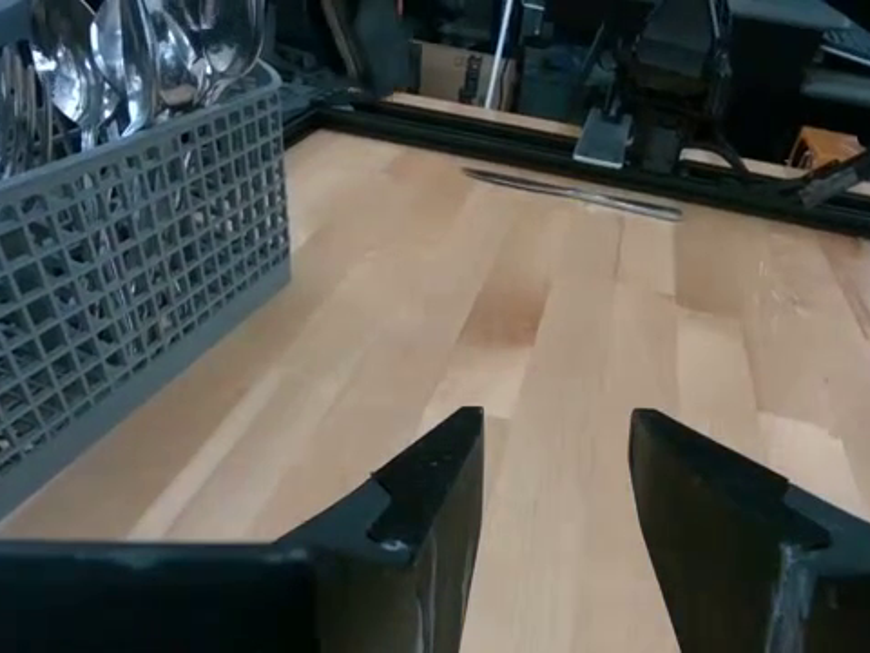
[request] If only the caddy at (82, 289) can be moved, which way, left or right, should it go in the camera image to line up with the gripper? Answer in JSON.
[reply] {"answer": "right"}
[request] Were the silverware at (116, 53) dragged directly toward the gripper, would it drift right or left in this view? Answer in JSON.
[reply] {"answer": "right"}
